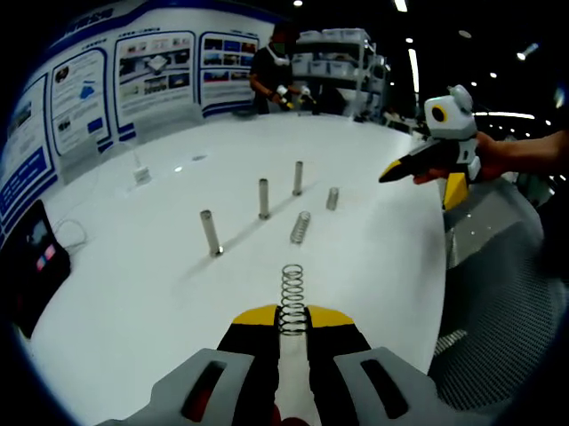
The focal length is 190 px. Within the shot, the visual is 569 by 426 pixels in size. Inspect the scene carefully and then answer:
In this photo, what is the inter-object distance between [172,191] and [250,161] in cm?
20.2

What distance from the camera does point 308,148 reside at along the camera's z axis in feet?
1.781

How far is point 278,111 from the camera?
1.416m

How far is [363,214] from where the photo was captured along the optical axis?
0.933ft

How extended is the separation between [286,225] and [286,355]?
0.166 meters

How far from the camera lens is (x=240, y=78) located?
1.967 m

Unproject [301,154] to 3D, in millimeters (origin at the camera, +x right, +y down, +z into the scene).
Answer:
(37, -171, 491)

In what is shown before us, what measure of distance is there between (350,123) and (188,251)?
131.4cm

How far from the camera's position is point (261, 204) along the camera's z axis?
0.250m

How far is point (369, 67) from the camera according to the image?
187.5 centimetres

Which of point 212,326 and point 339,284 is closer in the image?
point 212,326

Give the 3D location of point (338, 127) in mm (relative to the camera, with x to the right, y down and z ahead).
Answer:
(283, -513, 955)

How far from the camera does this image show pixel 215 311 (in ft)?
0.495

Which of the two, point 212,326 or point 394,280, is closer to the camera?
point 212,326

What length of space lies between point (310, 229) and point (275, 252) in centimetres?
6.2

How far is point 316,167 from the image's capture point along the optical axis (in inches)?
16.81

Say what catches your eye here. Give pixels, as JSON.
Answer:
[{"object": "spring", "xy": [292, 291]}]

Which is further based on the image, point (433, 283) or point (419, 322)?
point (433, 283)
